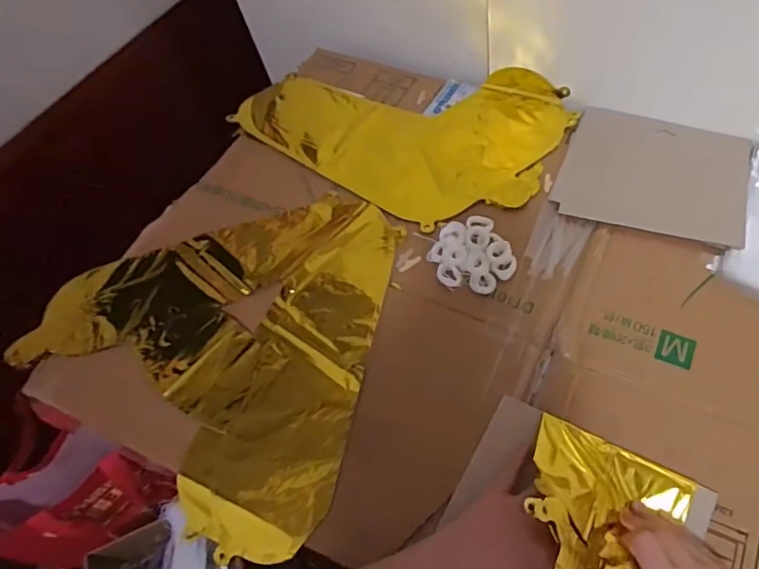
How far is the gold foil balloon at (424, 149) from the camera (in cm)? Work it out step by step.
Endpoints: (245, 131), (578, 118)
Real span ≈ 42.4 cm
Span in the image = √((578 − 245)² + (131 − 118)²) = 333 px
Focal length ≈ 550 px
Depth = focal length × real span ÷ span in the image = 550 × 42.4 ÷ 333 = 70.0 cm
